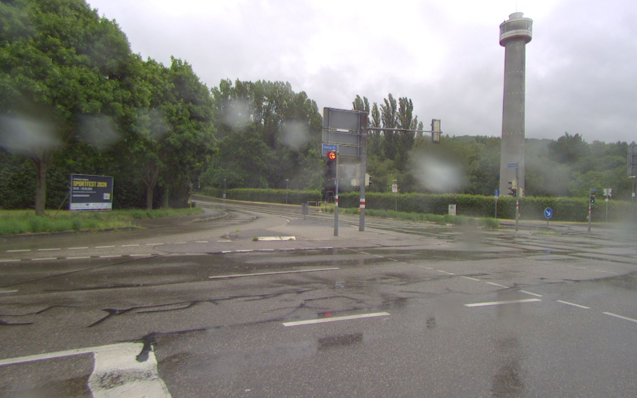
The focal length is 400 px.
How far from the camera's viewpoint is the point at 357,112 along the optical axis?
2120 cm

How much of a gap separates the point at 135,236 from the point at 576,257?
13.5 m

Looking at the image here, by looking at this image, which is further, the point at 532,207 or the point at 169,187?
the point at 532,207

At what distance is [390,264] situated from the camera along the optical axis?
934 cm

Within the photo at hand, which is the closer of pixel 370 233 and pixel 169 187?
pixel 370 233

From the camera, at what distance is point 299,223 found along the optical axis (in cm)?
2188

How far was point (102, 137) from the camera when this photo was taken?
1050 inches

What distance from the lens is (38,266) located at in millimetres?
20535

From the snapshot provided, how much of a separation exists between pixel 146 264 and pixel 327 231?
18.1 metres

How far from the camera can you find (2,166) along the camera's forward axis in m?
34.6

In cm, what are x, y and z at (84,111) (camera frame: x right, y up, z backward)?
(-1101, 399, -1854)

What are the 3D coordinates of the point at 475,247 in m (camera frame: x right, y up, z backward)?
(5.39, -1.58, -13.96)

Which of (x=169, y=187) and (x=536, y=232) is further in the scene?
(x=169, y=187)

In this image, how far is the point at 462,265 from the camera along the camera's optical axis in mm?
9507

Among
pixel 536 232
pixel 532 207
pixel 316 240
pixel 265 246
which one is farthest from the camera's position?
pixel 532 207

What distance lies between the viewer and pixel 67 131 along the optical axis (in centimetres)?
2111

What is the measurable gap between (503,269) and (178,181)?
39856 millimetres

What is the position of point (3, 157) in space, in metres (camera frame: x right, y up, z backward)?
(-28.27, 3.63, -35.09)

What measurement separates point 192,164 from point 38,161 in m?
17.7

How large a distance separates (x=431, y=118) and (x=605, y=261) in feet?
45.7

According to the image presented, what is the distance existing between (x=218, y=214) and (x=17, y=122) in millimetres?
13143

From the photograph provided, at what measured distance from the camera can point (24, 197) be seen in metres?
35.9

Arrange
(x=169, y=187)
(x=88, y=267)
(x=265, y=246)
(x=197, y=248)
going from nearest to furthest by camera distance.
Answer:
(x=197, y=248), (x=265, y=246), (x=88, y=267), (x=169, y=187)
